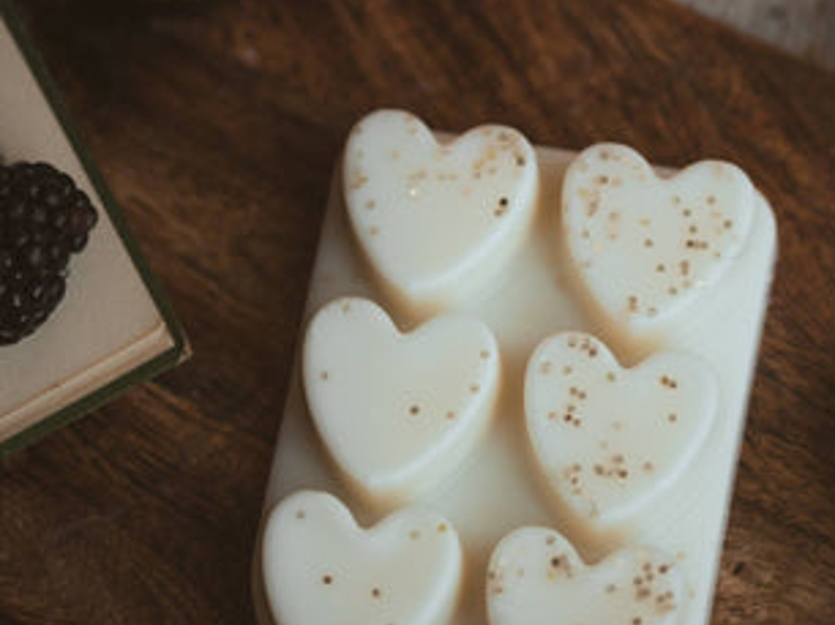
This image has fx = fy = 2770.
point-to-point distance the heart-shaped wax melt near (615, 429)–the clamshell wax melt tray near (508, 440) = 2.1 centimetres
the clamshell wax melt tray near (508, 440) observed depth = 43.6 centimetres
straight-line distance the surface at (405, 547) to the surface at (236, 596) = 3.3 centimetres
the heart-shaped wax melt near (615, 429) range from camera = 42.4 centimetres
